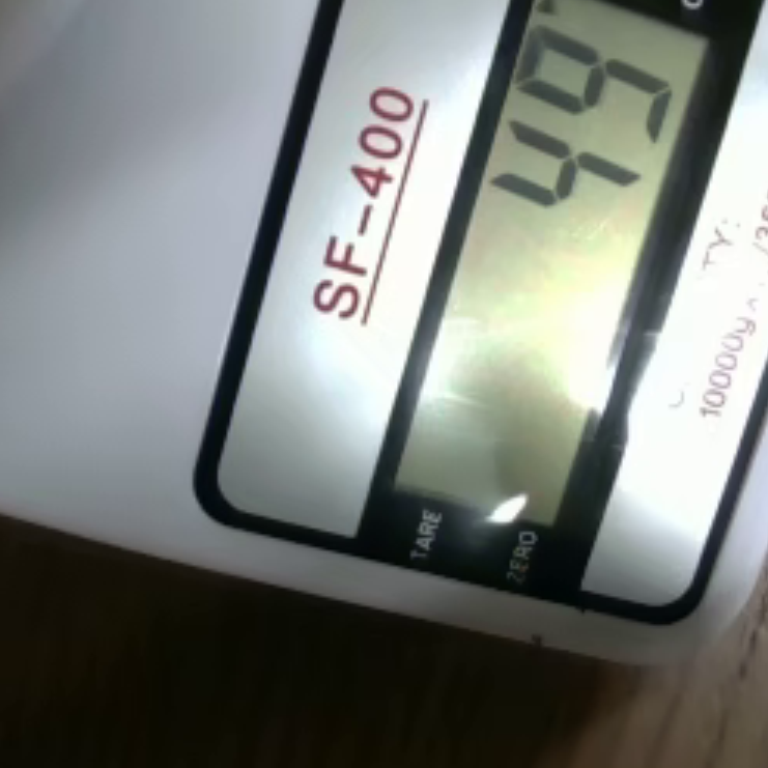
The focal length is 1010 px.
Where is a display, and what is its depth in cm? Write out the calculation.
Pixel: (604, 73)
Endpoints: (479, 509), (626, 11)
Size in pixels = √((626 - 479)² + (509 - 11)²) = 519 px
True size ≈ 5.2 cm
Depth = focal length · true size / size in pixels = 1010 · 5.2 / 519 = 10.1 cm
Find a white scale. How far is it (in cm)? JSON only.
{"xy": [349, 306], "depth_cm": 9.9}
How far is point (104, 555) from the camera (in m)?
0.12
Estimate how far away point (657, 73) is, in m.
0.10
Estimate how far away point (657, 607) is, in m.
0.11
